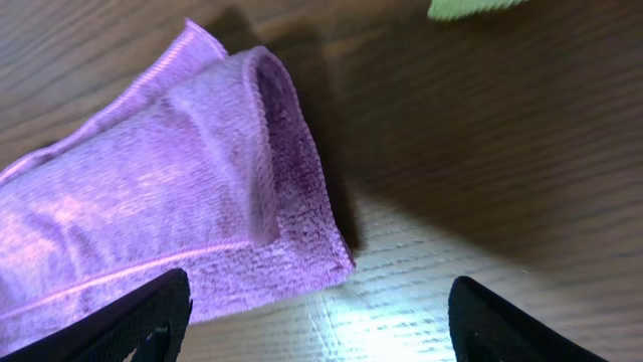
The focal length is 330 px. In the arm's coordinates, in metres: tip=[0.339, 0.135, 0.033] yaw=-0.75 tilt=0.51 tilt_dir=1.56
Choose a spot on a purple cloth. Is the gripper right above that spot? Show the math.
Purple cloth: pixel (179, 186)
Where the gripper would land: (352, 262)
Offset right in the image ≈ -0.075 m
Offset up in the image ≈ 0.029 m
Image right, in the arm's axes = (cos(yaw), sin(yaw)) = (cos(-0.75), sin(-0.75)) = (0.732, -0.682)
Image up, in the arm's axes = (-sin(yaw), cos(yaw)) = (0.682, 0.732)
Move = offset right × image right + offset up × image up = -0.075 × (0.732, -0.682) + 0.029 × (0.682, 0.732) = (-0.035, 0.072) m
New position = tip + move = (0.339, 0.135) + (-0.035, 0.072) = (0.304, 0.207) m
Length of the move = √((-0.035)² + 0.072²) = 0.080 m
Lined up (within 0.02 m)? 0.080 ≥ 0.02, so no
